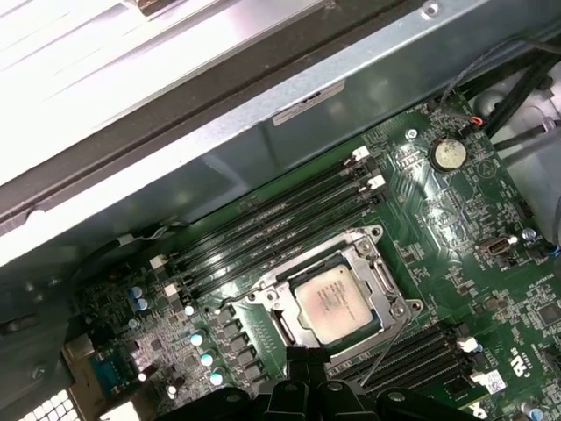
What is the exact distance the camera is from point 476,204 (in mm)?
229

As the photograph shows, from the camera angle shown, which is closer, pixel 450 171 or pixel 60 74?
pixel 450 171

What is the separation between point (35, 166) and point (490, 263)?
0.817ft

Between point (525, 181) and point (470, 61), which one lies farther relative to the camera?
point (525, 181)

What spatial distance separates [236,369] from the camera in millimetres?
234

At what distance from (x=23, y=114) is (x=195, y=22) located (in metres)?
0.152

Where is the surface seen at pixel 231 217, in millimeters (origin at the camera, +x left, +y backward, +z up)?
(33, -236, -2)

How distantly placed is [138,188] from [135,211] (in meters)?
0.079

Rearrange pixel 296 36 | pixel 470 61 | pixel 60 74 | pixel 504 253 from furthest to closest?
pixel 60 74, pixel 504 253, pixel 470 61, pixel 296 36

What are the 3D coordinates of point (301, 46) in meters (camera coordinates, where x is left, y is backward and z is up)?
(-0.005, -0.087, 0.043)

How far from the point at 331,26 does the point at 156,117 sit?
0.164 feet

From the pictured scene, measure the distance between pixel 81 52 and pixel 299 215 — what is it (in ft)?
0.700

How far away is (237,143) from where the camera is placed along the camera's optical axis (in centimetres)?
13.1

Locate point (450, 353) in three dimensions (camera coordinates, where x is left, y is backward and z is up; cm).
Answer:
(-11.0, -22.2, -8.9)

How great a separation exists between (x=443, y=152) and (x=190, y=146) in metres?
0.189

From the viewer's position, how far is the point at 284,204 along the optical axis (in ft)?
0.771

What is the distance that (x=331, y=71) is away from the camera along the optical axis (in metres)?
0.088

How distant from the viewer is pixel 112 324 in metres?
0.240

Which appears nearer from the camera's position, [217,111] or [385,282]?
[217,111]

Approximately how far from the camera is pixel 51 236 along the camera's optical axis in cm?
9.1

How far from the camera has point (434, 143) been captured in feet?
0.755

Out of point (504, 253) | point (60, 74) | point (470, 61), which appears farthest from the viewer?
point (60, 74)

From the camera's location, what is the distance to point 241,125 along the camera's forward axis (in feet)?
0.291
